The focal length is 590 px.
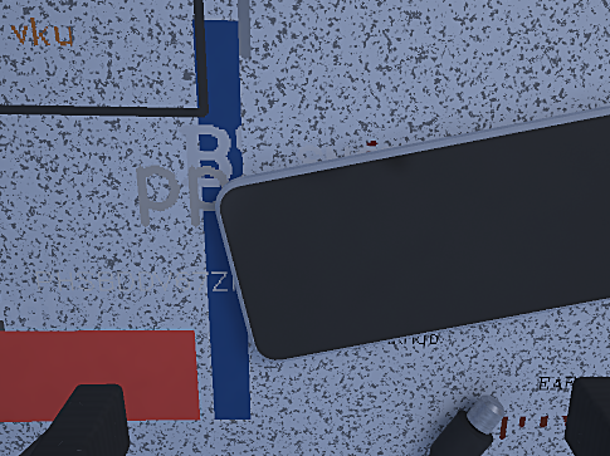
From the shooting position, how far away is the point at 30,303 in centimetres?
24.0

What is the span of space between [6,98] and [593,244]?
22.4 cm

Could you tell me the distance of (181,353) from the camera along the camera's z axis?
247mm

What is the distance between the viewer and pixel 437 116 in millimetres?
216

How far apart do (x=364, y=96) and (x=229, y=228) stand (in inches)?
2.74

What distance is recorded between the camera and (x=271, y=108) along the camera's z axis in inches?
8.50

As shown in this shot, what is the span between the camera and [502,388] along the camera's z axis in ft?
0.827

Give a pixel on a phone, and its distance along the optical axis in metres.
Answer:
[438,234], 0.222 metres

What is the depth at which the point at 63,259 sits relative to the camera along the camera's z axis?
0.770ft

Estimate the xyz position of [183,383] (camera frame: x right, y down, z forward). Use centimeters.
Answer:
(-5.2, 6.6, 25.2)

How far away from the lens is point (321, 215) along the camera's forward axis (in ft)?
0.721

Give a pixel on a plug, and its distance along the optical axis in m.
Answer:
(464, 439), 0.240 m

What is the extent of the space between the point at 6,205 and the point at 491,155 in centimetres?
18.2

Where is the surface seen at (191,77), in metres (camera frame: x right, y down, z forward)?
(-0.040, -0.054, 0.213)

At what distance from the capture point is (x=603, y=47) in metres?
0.208
